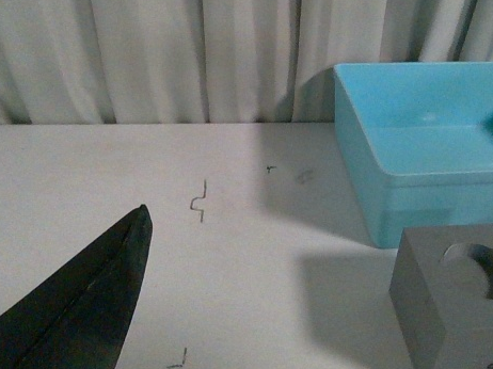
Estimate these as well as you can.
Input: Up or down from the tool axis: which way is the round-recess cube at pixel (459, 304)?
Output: down
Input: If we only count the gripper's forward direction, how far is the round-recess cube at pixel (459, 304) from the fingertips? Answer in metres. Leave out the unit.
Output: 0.10
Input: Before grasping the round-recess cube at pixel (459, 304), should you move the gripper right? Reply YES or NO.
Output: YES
